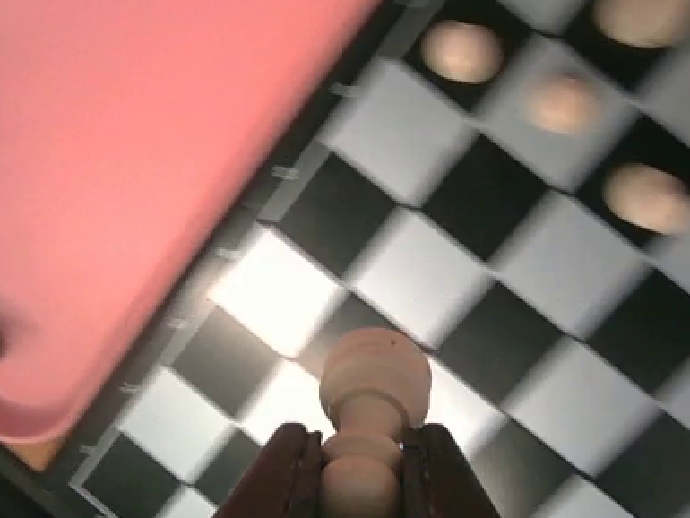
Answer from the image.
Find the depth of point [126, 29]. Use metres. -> 0.231 metres
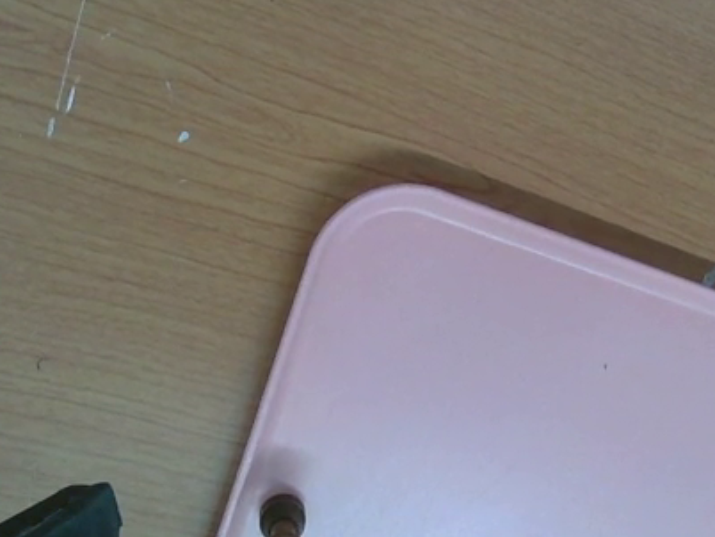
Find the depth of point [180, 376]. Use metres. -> 0.248 metres
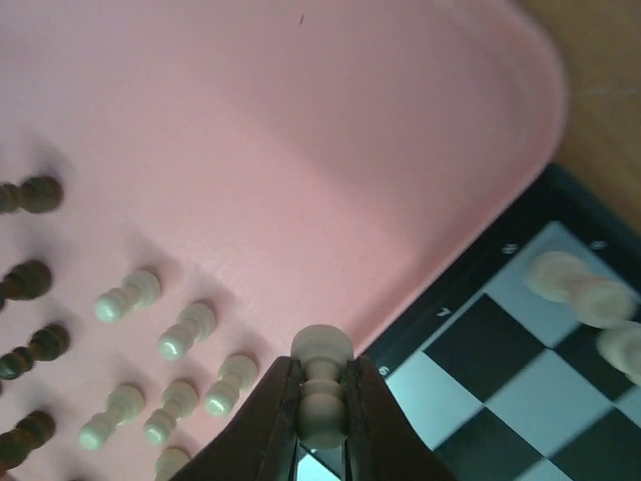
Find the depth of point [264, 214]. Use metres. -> 0.156 metres
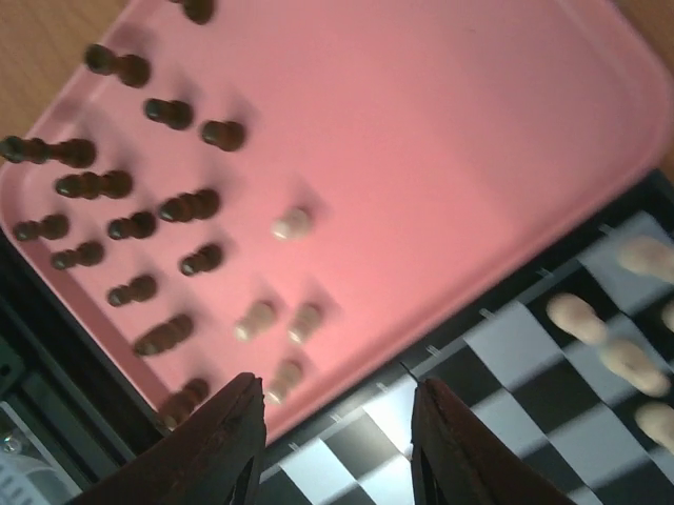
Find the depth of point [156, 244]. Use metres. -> 0.239 metres
